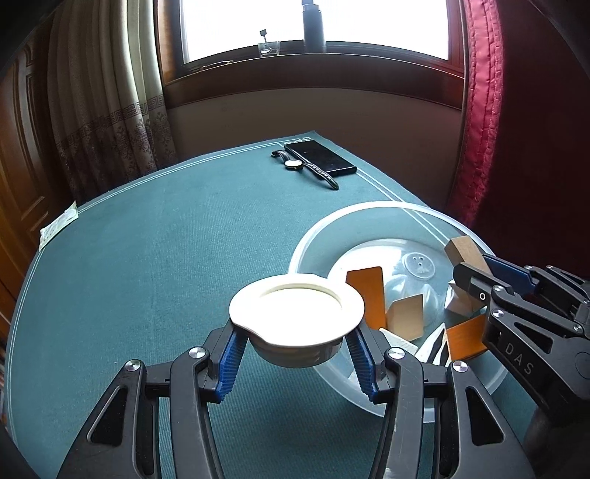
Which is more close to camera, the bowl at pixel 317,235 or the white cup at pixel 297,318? the white cup
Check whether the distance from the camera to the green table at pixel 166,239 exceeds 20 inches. nope
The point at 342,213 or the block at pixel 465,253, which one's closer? the block at pixel 465,253
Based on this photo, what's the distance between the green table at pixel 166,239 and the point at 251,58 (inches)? 25.8 inches
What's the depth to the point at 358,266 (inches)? 8.7 inches
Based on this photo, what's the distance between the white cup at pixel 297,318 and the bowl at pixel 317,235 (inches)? 4.9 inches
